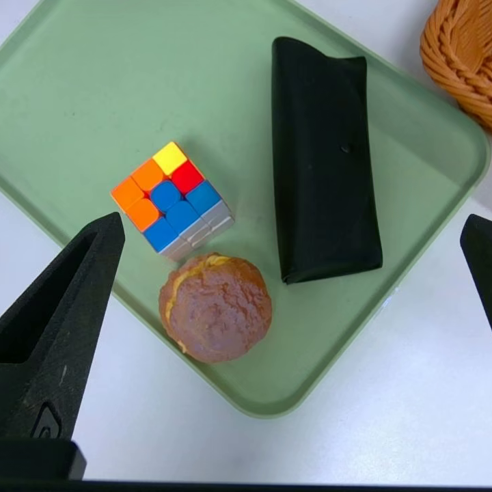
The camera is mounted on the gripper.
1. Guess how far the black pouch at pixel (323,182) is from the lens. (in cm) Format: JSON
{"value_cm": 30.0}
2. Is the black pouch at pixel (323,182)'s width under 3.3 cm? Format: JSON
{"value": false}
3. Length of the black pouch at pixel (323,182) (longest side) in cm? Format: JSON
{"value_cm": 16.4}
